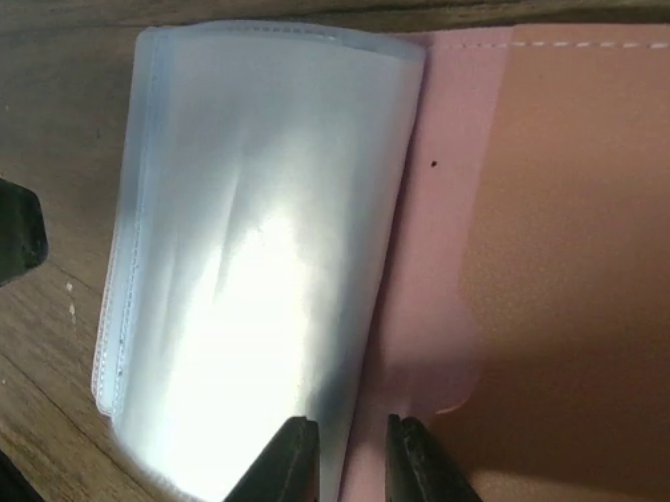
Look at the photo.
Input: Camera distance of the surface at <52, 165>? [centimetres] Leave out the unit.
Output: 20
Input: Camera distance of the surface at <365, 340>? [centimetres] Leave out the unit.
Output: 10
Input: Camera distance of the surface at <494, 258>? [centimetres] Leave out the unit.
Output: 9
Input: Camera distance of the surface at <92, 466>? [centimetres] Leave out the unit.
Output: 18
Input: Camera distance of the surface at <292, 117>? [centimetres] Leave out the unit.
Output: 9
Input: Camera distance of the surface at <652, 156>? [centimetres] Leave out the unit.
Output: 7
